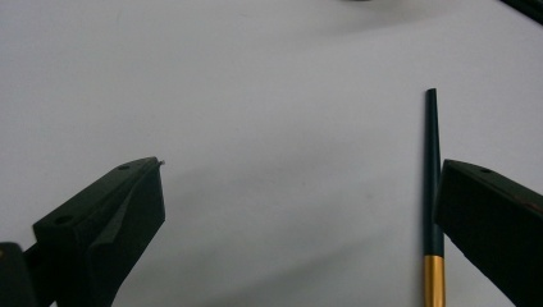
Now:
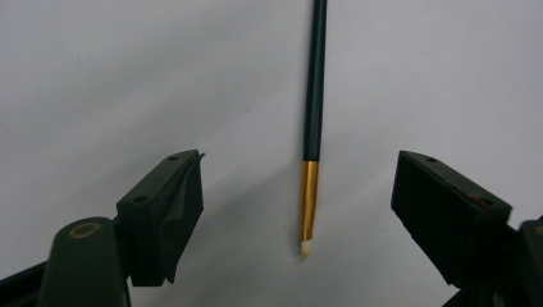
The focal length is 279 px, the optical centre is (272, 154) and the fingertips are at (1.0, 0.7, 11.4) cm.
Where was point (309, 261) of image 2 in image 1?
out of view
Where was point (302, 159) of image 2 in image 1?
[423, 254]
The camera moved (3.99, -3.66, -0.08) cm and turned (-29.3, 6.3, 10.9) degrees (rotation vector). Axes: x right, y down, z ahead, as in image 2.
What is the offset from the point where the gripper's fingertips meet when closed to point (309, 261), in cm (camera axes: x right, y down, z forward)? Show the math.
In image 1: out of view, so can't triangulate
Depth ≈ 12.8 cm
Right of the camera = (x - centre x) · depth / focal length = (309 - 272) · 12.8 / 279 = 1.7 cm
Down from the camera = (y - centre y) · depth / focal length = (261 - 154) · 12.8 / 279 = 4.9 cm
From the fingertips = (right, down, depth) - fingertips = (1.7, 4.9, 12.8) - (1.0, 0.7, 11.4) = (0.7, 4.2, 1.4) cm
Between the fingers? no
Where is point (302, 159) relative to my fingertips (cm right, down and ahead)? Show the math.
In image 1: (423, 254)
Lens distortion: small
Corrected for the turn = (423, 254) rotated by (29.3, -6.3, -10.9) degrees = (384, 81)
Disparity in x = 384 - 302 = 82 px
Pixels from centre = 384 - 272 = 112 px
Depth = (focal length · move right - pixels from centre · move ahead) / disparity = (279 · 3.99 - 112 · (-0.08)) / 82 = (1113.21 - (-8.96)) / 82 = 1122.17 / 82 = 13.7 cm
Right of the camera = (x - centre x) · depth / focal length = (302 - 272) · 13.7 / 279 = 1.5 cm
Down from the camera = (y - centre y) · depth / focal length = (159 - 154) · 13.7 / 279 = 0.2 cm
From the fingertips = (right, down, depth) - fingertips = (1.5, 0.2, 13.7) - (1.0, 0.7, 11.4) = (0.5, -0.5, 2.3) cm
Between the fingers? no
